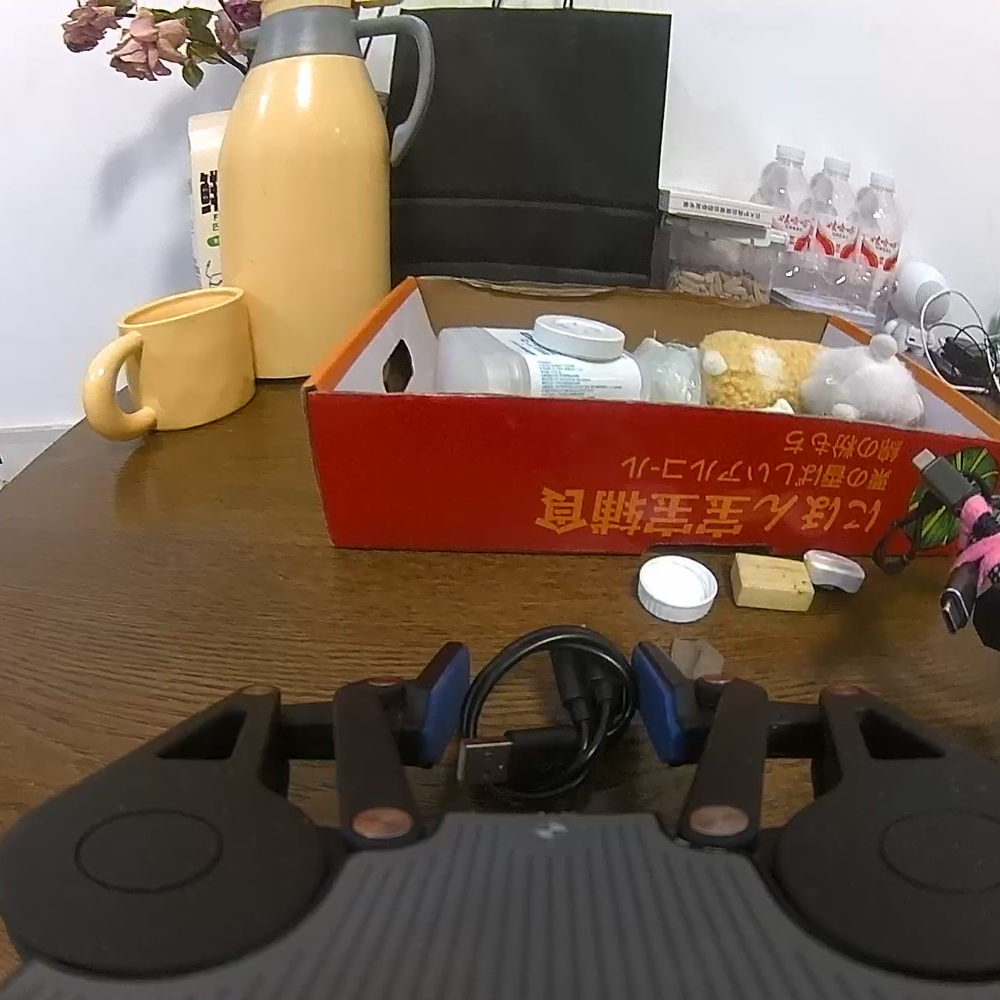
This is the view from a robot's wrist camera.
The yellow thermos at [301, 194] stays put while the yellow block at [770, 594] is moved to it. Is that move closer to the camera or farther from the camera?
Farther.
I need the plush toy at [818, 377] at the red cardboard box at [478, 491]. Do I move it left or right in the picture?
Left.
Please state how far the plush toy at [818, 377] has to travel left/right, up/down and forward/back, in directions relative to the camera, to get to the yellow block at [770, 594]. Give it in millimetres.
Left: 64 millimeters, down: 107 millimeters, back: 82 millimeters.
